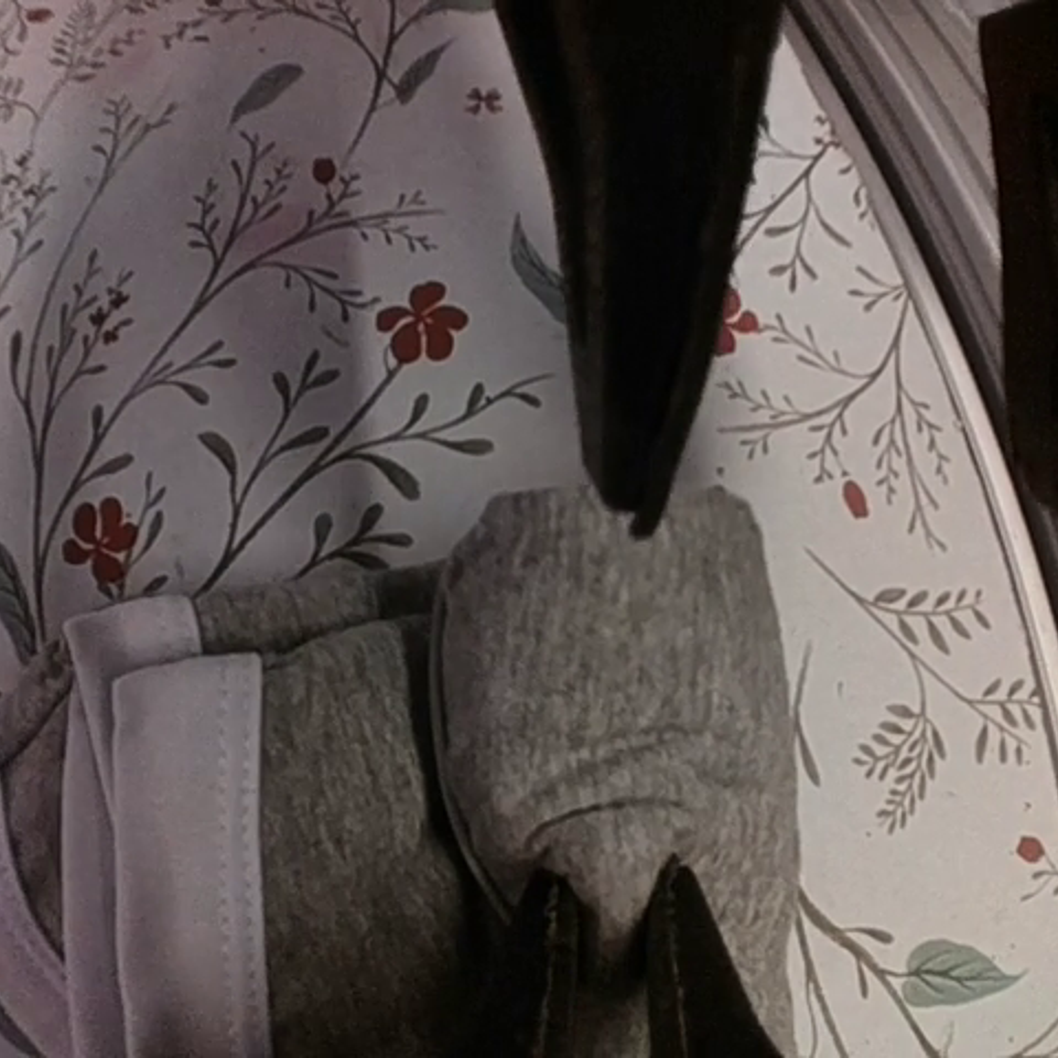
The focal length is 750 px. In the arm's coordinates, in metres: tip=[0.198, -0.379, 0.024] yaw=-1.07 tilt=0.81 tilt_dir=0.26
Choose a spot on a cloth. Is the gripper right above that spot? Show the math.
Cloth: pixel (613, 726)
Where the gripper would land: (613, 898)
Offset right in the image ≈ -0.003 m
Offset up in the image ≈ 0.023 m
Image right, in the arm's axes = (cos(yaw), sin(yaw)) = (cos(-1.07), sin(-1.07)) = (0.480, -0.877)
Image up, in the arm's axes = (-sin(yaw), cos(yaw)) = (0.877, 0.480)
Move = offset right × image right + offset up × image up = -0.003 × (0.480, -0.877) + 0.023 × (0.877, 0.480) = (0.019, 0.014) m
Goal = tip + move = (0.198, -0.379) + (0.019, 0.014) = (0.217, -0.365) m
Length of the move = √(0.019² + 0.014²) = 0.024 m
Lined up (within 0.02 m)? 0.024 ≥ 0.02, so no
